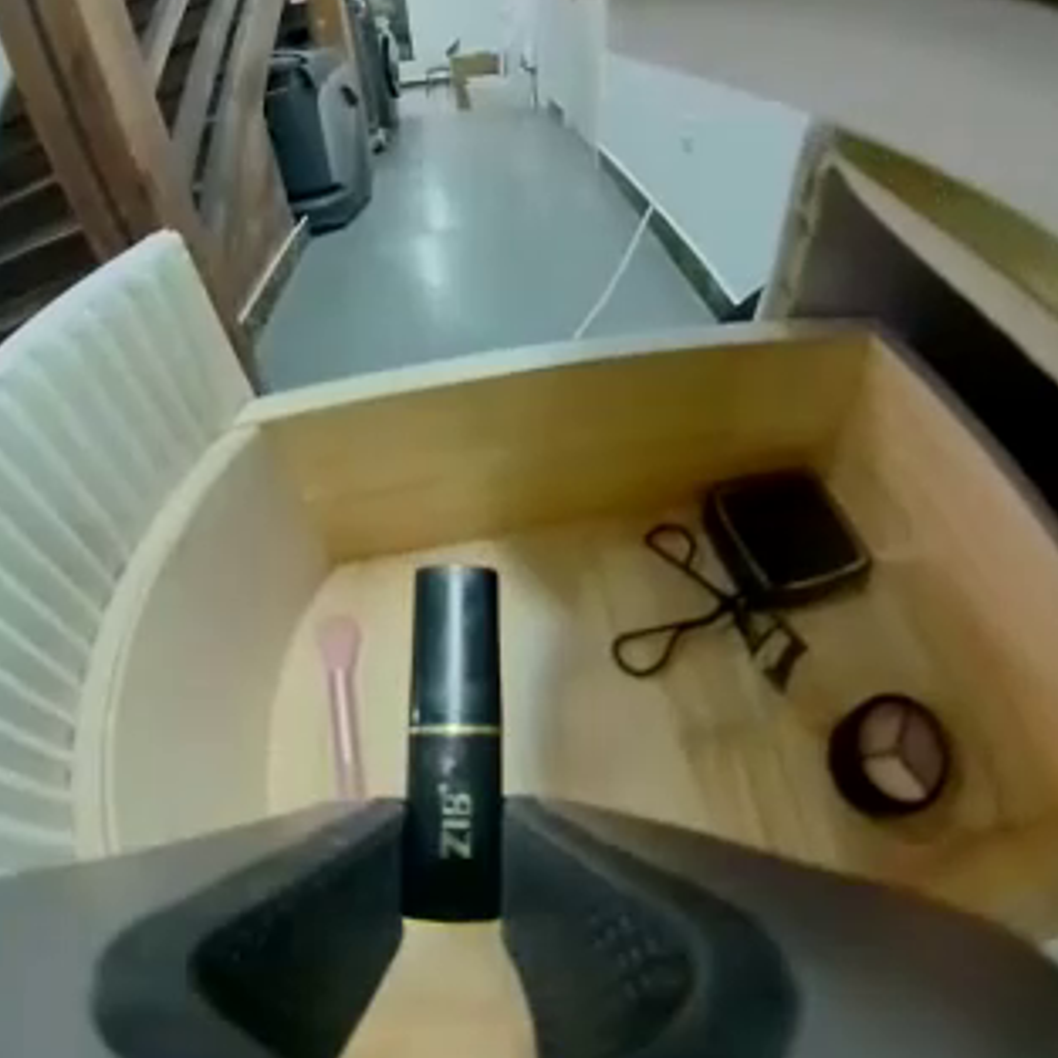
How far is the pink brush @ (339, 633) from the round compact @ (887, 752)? 25.1 cm.
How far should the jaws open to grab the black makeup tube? 2.0 cm.
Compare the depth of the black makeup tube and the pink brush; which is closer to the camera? The black makeup tube.
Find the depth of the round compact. 16.5 cm.
